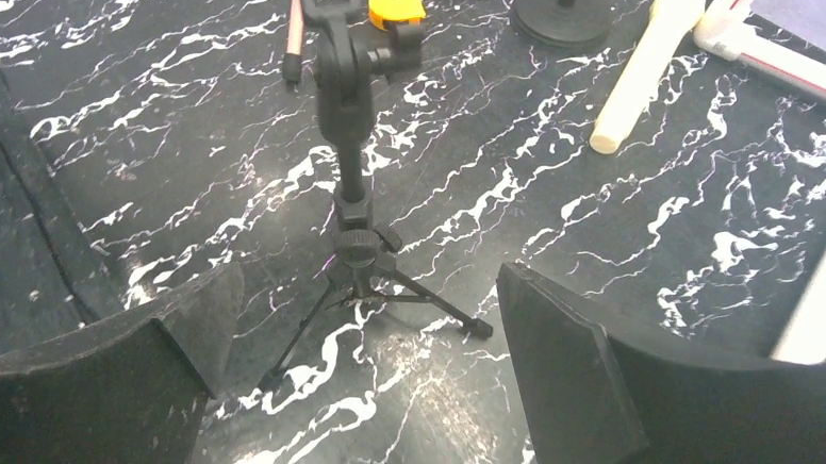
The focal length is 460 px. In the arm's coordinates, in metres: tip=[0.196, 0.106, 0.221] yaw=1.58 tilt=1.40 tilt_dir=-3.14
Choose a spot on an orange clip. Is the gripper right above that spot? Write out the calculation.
Orange clip: pixel (396, 3)
Spot straight below the gripper: (371, 387)
Error right in the picture ≈ 0.032 m
Error up in the picture ≈ 0.388 m
Picture right, in the arm's axes = (cos(yaw), sin(yaw)) = (cos(1.58), sin(1.58)) = (-0.009, 1.000)
Picture up, in the arm's axes = (-sin(yaw), cos(yaw)) = (-1.000, -0.009)
Move = error right × picture right + error up × picture up = 0.032 × (-0.009, 1.000) + 0.388 × (-1.000, -0.009) = (-0.388, 0.029) m
Goal = tip + move = (0.196, 0.106) + (-0.388, 0.029) = (-0.192, 0.135) m
Distance to move = √((-0.388)² + 0.029²) = 0.389 m
Lined up (within 0.02 m)? 0.389 ≥ 0.02, so no
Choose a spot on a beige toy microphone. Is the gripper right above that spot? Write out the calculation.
Beige toy microphone: pixel (647, 59)
Spot straight below the gripper: (371, 387)
Error right in the picture ≈ 0.271 m
Error up in the picture ≈ 0.289 m
Picture right, in the arm's axes = (cos(yaw), sin(yaw)) = (cos(1.58), sin(1.58)) = (-0.009, 1.000)
Picture up, in the arm's axes = (-sin(yaw), cos(yaw)) = (-1.000, -0.009)
Move = error right × picture right + error up × picture up = 0.271 × (-0.009, 1.000) + 0.289 × (-1.000, -0.009) = (-0.291, 0.268) m
Goal = tip + move = (0.196, 0.106) + (-0.291, 0.268) = (-0.095, 0.374) m
Distance to move = √((-0.291)² + 0.268²) = 0.396 m
Lined up (within 0.02 m)? 0.396 ≥ 0.02, so no
